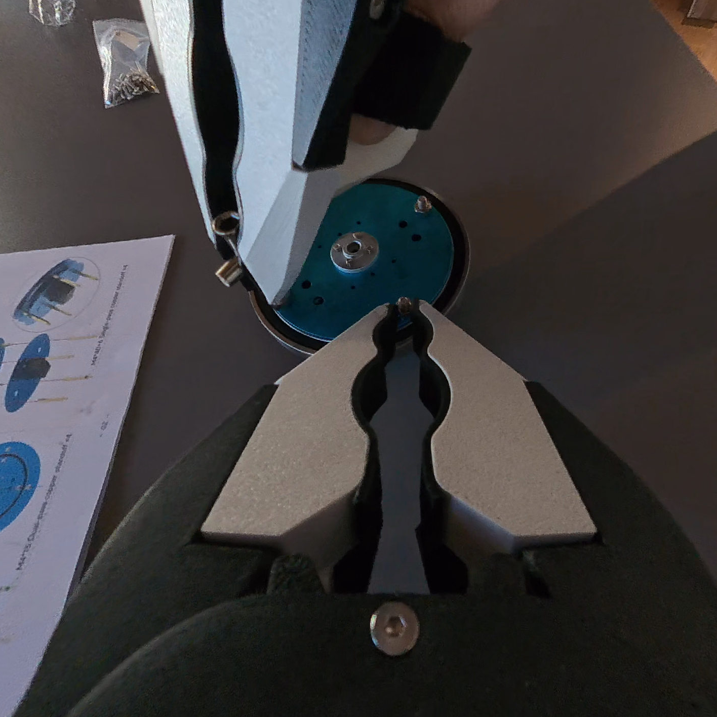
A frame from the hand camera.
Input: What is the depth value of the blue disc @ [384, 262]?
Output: approximately 165 mm
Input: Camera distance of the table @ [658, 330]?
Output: approximately 155 mm
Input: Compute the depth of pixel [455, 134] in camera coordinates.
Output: approximately 226 mm
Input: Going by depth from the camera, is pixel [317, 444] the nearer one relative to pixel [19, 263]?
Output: yes
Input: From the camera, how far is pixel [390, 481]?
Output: approximately 156 mm
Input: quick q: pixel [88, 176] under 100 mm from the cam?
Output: no
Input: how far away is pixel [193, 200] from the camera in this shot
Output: approximately 245 mm
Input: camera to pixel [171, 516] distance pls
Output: approximately 73 mm
